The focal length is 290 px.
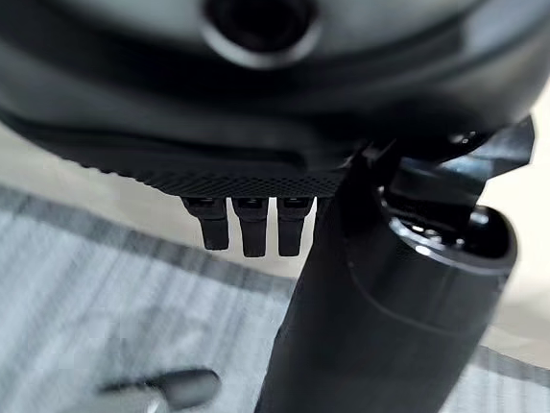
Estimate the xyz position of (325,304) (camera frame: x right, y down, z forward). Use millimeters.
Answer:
(13, 25, 72)

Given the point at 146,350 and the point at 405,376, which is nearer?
the point at 405,376

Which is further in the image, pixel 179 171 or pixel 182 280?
pixel 182 280

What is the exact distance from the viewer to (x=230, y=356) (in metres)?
0.589

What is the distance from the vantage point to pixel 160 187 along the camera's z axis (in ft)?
0.280

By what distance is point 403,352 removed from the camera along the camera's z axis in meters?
0.062

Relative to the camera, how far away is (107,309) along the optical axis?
573 mm

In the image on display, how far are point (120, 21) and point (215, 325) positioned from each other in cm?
62.7

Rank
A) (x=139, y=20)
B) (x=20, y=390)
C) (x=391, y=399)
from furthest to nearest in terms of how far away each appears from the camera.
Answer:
(x=20, y=390) > (x=391, y=399) > (x=139, y=20)

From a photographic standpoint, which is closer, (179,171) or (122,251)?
(179,171)

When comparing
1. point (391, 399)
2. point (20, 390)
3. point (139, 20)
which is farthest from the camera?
point (20, 390)

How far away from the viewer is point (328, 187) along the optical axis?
0.289ft

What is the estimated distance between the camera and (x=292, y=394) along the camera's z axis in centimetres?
8.3

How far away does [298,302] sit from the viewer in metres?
0.083

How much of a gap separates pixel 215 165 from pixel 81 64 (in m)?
0.029

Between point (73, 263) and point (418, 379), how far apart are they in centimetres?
67.9

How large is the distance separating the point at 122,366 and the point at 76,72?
2.116ft

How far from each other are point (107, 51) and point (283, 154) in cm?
3.5

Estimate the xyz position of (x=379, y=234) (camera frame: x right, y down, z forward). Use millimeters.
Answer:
(22, 6, 60)

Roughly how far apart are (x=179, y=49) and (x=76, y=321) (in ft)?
2.208

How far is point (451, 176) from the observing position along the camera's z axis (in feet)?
0.195

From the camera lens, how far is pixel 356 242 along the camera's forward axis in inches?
2.53

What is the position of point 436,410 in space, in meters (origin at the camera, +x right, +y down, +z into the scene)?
(0.041, 0.052, 0.069)
